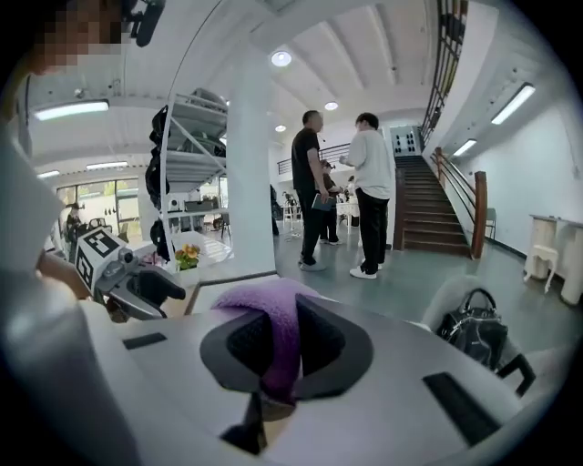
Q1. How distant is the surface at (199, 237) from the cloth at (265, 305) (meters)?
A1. Approximately 2.25 m.

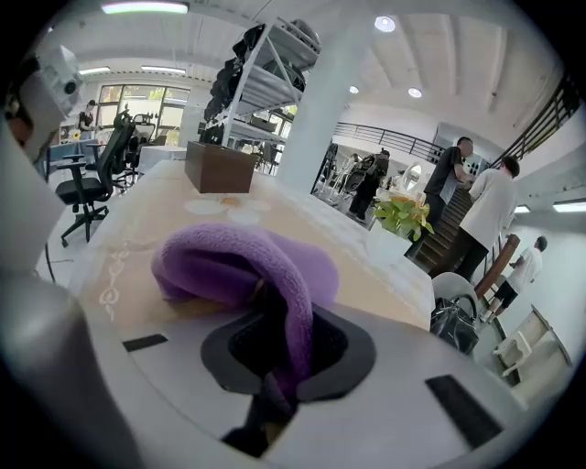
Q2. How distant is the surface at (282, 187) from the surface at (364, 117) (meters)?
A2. Approximately 6.87 m.

